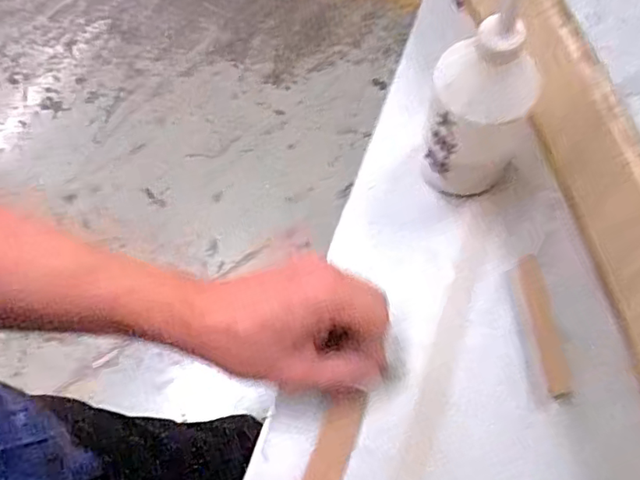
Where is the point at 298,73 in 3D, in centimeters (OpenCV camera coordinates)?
(-6.2, -47.6, 160.8)

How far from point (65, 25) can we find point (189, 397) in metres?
1.204

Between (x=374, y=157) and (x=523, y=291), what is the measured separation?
0.165m

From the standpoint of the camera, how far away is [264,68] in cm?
161.5

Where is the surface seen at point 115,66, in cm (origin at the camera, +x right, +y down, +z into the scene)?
(-62.2, -52.8, 171.2)

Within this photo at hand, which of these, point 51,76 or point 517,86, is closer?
point 517,86

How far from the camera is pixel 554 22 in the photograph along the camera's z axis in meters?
0.413

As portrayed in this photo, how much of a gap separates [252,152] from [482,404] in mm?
1224

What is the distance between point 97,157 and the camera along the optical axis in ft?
5.142

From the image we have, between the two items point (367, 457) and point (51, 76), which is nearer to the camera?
point (367, 457)

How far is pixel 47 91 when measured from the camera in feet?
5.311

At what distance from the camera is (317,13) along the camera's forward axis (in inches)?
69.16

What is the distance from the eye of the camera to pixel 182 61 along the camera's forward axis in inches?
67.84

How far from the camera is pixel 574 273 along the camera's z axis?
16.51 inches

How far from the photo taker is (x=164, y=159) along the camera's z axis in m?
1.533

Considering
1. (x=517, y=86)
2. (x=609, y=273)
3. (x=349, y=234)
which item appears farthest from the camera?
(x=349, y=234)

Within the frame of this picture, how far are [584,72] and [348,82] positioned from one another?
1229 millimetres

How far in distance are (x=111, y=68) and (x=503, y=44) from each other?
1.616 m

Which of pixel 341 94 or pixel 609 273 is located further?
pixel 341 94

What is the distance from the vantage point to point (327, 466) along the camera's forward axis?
39.4 cm

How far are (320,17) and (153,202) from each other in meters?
0.784

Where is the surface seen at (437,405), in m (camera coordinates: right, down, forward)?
(0.088, 0.124, 0.420)

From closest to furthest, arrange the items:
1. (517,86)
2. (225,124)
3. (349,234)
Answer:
(517,86)
(349,234)
(225,124)
